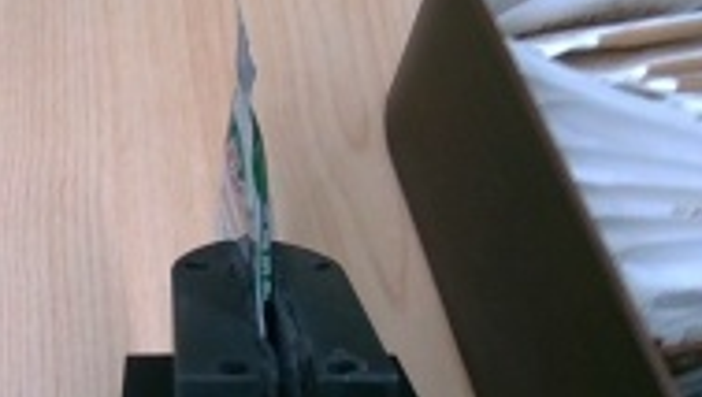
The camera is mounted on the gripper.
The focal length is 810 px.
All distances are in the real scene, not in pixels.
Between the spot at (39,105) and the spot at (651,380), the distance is 16.3 centimetres.
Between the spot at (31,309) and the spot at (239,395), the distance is 12.2 centimetres.
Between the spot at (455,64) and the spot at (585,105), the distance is 2.8 centimetres.
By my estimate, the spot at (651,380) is 13.6 centimetres from the camera.
